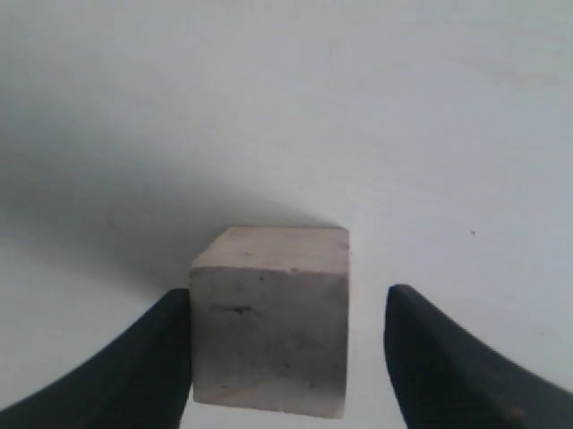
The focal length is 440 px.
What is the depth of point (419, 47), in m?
0.12
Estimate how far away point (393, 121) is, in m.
0.13
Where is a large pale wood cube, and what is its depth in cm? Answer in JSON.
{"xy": [269, 286], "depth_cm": 9.8}
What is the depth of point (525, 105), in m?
0.12
